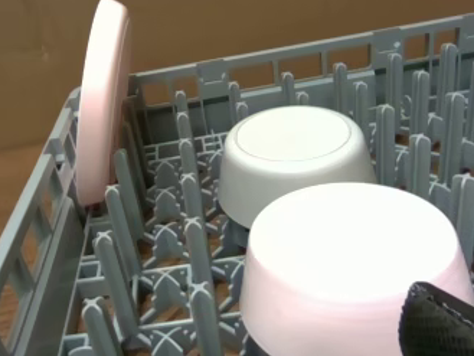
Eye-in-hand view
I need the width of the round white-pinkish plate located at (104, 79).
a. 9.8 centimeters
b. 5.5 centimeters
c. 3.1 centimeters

c. 3.1 centimeters

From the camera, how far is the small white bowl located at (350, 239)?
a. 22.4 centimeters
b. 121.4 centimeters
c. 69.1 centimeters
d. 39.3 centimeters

a. 22.4 centimeters

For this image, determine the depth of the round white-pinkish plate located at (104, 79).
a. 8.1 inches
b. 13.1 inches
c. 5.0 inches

b. 13.1 inches

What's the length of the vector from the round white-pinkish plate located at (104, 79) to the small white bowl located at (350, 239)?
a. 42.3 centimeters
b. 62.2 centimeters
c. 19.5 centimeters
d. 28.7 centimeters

c. 19.5 centimeters

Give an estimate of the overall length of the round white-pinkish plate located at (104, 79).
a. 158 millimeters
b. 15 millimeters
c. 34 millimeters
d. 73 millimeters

a. 158 millimeters

